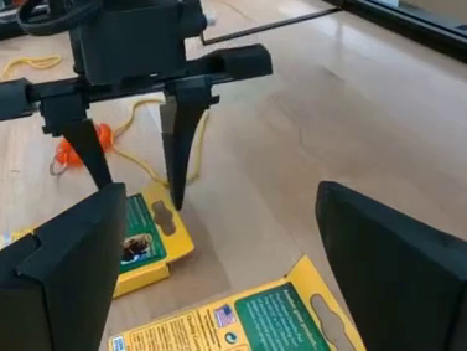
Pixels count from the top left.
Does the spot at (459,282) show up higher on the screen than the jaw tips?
no

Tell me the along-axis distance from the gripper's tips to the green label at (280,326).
5.6 cm

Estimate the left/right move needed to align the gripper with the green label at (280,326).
right by 3.8 cm

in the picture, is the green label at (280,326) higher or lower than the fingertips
lower

